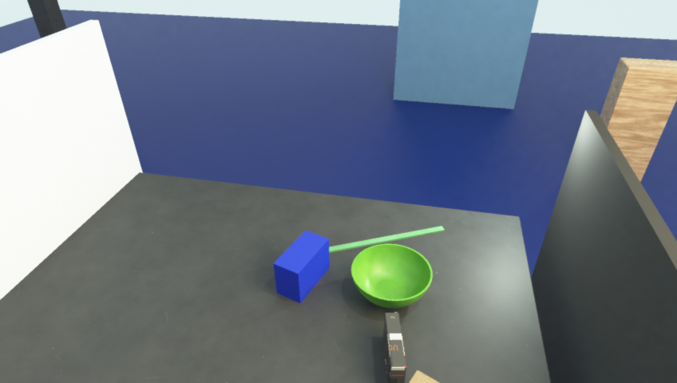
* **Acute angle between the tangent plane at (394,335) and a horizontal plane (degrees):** 0 deg
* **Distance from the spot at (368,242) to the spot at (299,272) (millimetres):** 224 mm
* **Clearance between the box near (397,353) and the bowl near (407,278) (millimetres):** 34 mm
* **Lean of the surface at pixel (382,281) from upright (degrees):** 86 deg
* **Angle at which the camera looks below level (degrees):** 34 deg
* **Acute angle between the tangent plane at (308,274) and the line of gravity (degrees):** 0 deg
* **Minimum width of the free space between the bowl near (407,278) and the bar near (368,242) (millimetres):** 77 mm
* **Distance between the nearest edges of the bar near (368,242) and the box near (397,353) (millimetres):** 237 mm
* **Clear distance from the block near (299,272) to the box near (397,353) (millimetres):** 167 mm
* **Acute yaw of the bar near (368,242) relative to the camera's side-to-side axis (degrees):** 15 deg
